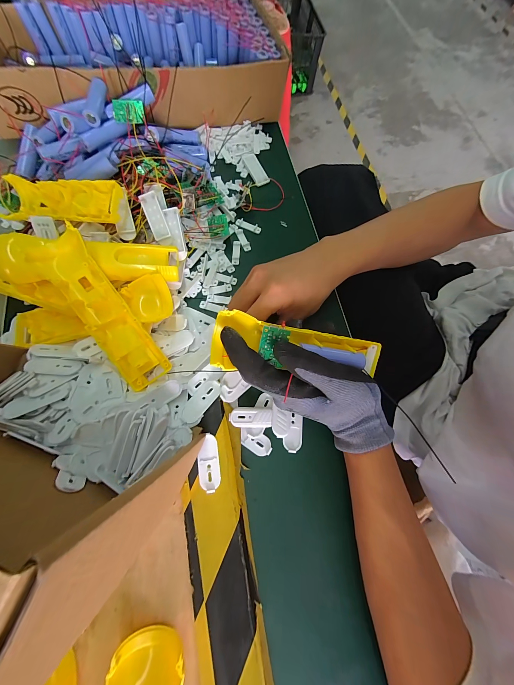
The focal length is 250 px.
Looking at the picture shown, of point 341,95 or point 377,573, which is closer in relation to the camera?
point 377,573

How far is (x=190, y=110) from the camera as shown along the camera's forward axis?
0.353 metres

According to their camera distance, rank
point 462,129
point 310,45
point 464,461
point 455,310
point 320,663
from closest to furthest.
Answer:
point 320,663 → point 464,461 → point 455,310 → point 310,45 → point 462,129

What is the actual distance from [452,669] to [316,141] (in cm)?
191.2

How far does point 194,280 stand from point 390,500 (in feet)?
0.973

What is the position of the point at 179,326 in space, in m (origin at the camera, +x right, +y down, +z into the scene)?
(-0.087, -0.019, 0.276)

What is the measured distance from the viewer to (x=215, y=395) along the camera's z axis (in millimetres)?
255

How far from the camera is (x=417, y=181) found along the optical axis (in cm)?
137.1

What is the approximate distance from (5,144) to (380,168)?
1.664 m

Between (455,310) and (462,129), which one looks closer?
(455,310)

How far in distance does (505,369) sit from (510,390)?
23mm

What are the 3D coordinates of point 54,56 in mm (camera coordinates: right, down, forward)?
(-323, -454, 376)

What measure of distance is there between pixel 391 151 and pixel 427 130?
296 millimetres

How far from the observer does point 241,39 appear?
1.128 ft

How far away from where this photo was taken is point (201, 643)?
0.651ft

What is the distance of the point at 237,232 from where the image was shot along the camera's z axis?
13.24 inches

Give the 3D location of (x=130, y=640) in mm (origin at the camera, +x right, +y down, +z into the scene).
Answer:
(-95, 223, 191)

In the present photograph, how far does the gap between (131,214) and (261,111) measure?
0.906 ft

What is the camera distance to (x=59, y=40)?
0.368m

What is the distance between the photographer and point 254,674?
0.651ft

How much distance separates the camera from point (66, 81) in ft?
0.948

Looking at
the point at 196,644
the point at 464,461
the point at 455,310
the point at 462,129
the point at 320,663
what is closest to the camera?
the point at 196,644

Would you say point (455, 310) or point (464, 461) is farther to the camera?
point (455, 310)
